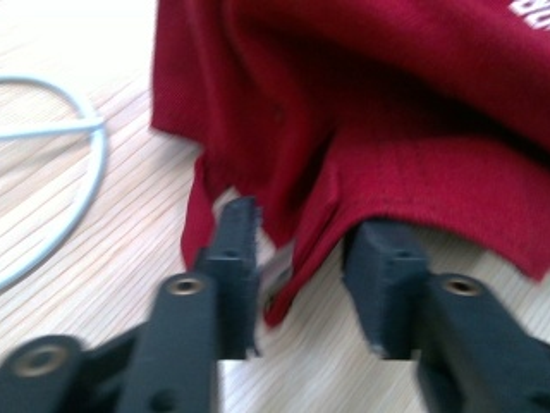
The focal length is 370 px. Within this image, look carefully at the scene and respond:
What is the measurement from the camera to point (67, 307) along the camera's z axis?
0.464ft

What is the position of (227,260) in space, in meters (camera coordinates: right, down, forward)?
(-0.010, 0.011, 0.074)

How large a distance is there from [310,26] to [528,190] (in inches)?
2.89

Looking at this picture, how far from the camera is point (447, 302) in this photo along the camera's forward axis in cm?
6.5

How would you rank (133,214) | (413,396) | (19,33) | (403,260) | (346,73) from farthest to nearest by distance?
(19,33)
(133,214)
(413,396)
(346,73)
(403,260)

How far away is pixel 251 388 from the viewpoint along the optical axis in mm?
127

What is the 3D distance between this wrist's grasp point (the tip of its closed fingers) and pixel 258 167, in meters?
0.039

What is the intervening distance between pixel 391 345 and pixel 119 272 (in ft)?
0.367

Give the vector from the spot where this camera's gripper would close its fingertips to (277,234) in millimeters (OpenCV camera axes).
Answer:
(0, 15, 33)

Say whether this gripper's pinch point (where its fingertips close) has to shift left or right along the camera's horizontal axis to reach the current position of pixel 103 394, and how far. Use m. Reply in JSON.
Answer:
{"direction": "left", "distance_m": 0.028}

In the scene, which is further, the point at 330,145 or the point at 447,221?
the point at 330,145

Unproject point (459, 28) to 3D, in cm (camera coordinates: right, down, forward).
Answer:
(4.0, -3.9, 8.3)

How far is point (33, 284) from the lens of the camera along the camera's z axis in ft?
0.478

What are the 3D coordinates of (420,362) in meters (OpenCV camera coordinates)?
(0.028, 0.030, 0.073)

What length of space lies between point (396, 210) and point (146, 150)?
0.433 feet

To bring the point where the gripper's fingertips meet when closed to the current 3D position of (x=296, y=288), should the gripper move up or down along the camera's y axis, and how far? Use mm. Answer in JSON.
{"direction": "down", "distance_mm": 28}

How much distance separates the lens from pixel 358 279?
87 mm

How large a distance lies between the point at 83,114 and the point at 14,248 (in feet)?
0.241

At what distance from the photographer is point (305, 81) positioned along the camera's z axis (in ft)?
0.338

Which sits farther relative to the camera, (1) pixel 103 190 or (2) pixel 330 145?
(1) pixel 103 190

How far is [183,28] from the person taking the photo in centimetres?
14.7

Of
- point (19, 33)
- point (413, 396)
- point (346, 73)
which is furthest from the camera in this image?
point (19, 33)

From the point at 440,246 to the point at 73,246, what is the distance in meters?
0.151

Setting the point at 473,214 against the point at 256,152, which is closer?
the point at 473,214

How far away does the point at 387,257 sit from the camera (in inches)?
2.93

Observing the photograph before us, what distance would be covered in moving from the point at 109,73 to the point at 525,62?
0.199 meters

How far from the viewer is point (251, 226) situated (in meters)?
0.091
